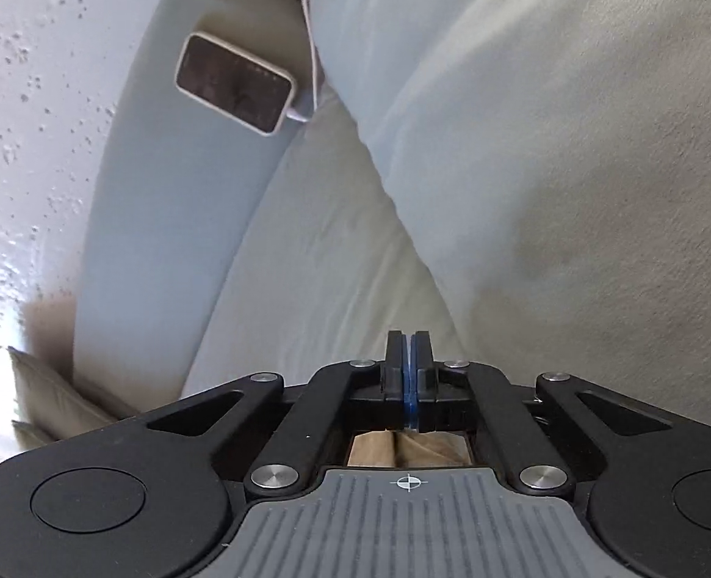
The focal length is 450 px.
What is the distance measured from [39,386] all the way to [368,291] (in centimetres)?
97.4

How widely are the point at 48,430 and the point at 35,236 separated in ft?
1.584

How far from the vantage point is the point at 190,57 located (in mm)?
483

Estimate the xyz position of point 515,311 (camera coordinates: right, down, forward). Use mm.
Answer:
(55, 9, 152)

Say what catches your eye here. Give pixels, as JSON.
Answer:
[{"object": "tan garment", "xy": [404, 449]}]

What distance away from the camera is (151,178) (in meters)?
0.598

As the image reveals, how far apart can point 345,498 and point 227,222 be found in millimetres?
599

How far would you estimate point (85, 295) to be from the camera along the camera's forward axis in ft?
2.521

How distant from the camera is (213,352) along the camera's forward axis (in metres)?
0.638

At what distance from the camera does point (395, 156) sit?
9.24 inches

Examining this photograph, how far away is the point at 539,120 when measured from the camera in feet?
0.402

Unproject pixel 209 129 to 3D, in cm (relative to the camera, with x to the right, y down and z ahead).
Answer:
(-19.2, -19.8, 54.1)

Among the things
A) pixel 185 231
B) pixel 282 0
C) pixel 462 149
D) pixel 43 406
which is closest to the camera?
pixel 462 149

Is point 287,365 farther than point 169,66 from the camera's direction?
No

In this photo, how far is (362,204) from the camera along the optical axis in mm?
360

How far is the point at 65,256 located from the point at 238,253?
0.486 m

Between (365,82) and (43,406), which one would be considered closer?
(365,82)

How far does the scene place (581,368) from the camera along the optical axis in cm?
12.1
